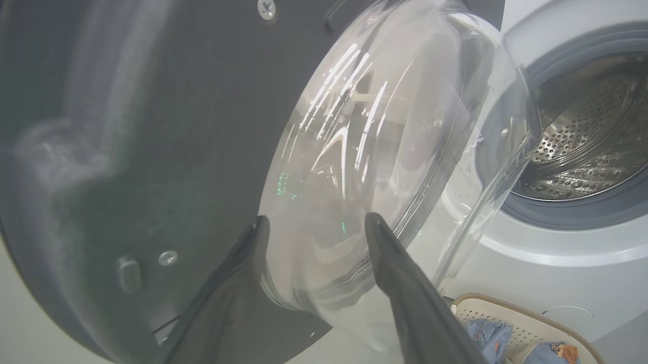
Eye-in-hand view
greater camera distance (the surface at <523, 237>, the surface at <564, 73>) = the surface at <523, 237>
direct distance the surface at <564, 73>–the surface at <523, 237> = 31.1 cm
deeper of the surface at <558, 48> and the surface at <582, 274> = the surface at <582, 274>
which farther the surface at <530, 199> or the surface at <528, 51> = the surface at <530, 199>
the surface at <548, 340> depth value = 46.1 cm
